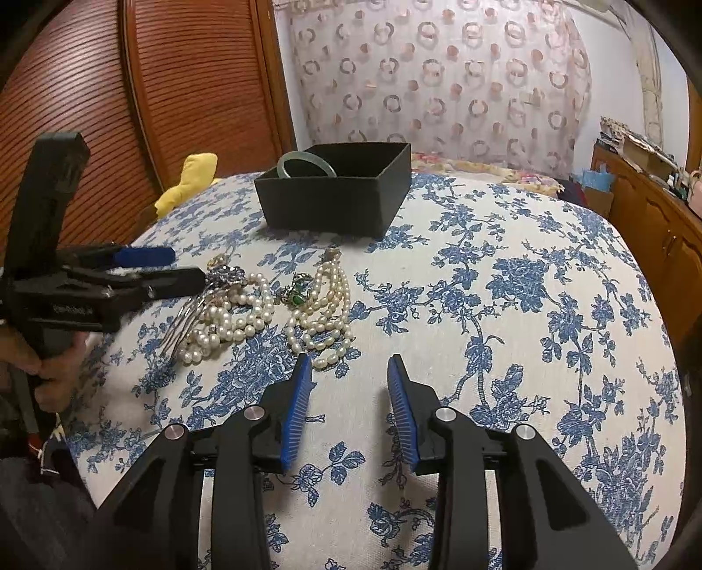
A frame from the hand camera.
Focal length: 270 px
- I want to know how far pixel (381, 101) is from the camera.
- around 1694 mm
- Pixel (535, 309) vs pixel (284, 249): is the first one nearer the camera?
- yes
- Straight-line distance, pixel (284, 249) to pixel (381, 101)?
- around 2081 mm
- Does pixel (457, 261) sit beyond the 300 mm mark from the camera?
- no
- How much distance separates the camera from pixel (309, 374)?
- around 118 mm
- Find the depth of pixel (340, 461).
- around 109 mm
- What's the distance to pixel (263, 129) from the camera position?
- around 1132 mm
